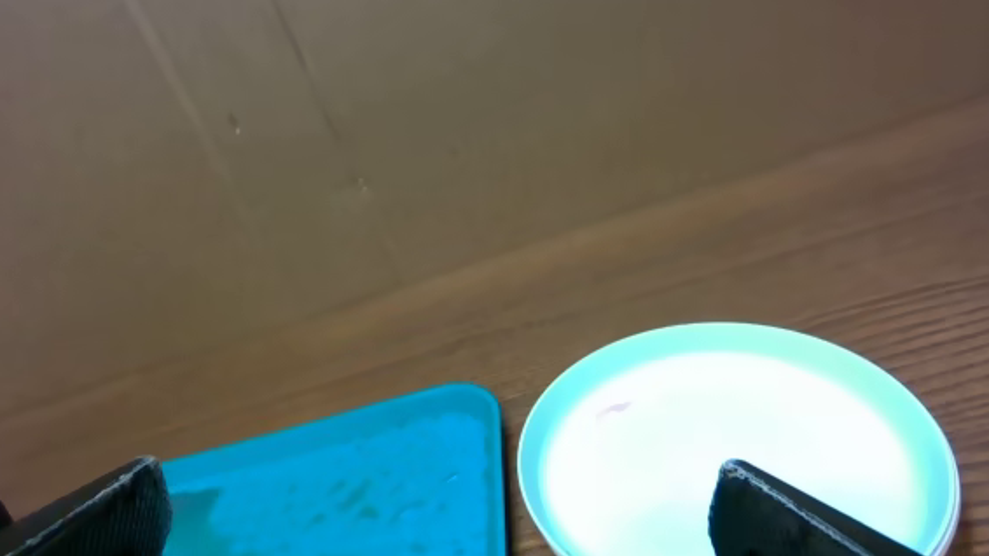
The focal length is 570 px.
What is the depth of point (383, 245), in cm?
64.8
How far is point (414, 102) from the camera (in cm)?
57.4
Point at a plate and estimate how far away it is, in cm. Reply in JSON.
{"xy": [696, 396], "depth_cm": 33.0}
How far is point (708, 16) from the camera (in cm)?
51.3
